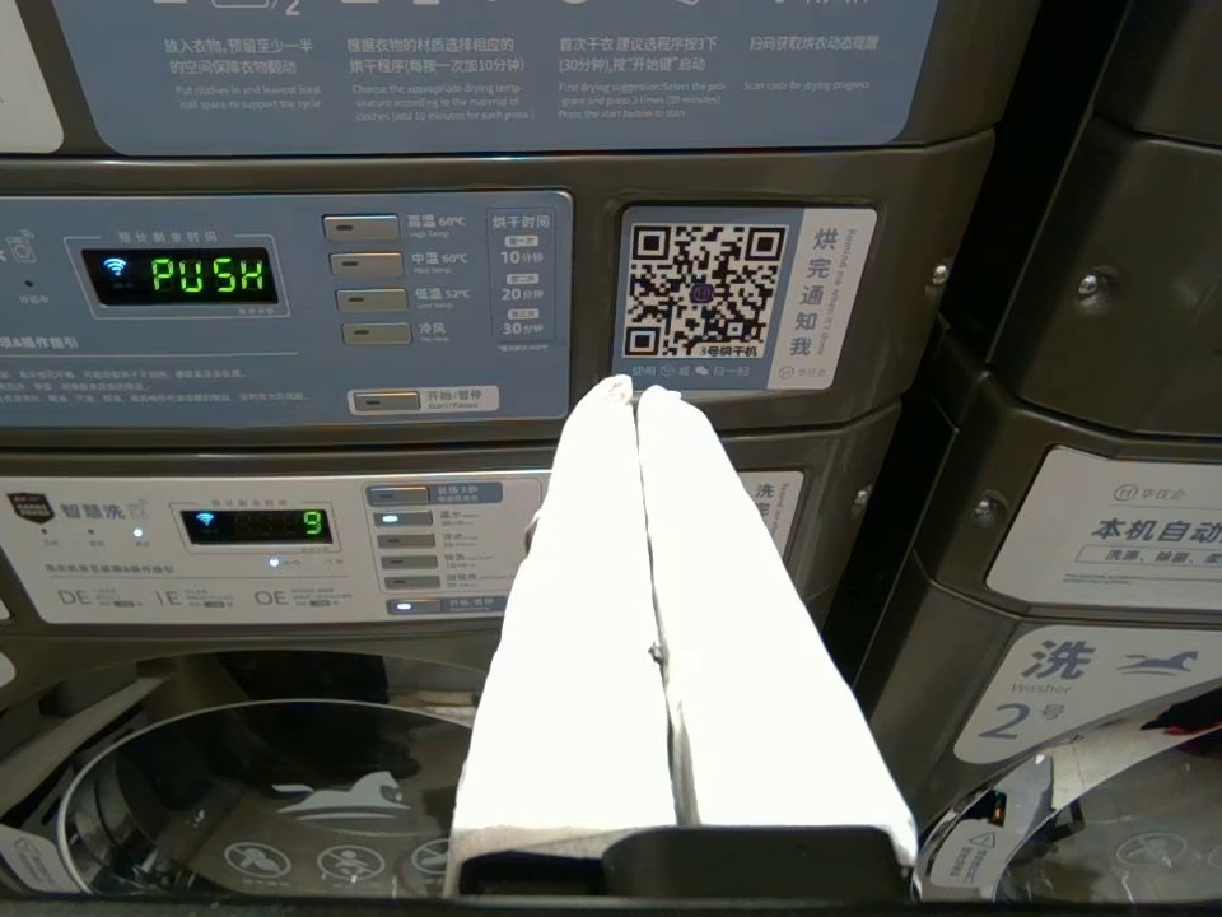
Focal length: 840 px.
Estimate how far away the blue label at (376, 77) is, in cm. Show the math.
Physical size ≈ 28.0 cm
Opposite edges: (80, 77), (917, 77)
Apparent size = 917 - 80 = 837 px
Distance from the camera = focal length · physical size / apparent size = 840 · 28.0 / 837 = 28.1 cm
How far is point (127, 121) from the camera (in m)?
0.280
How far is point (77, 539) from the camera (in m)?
0.410
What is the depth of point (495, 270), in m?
0.322
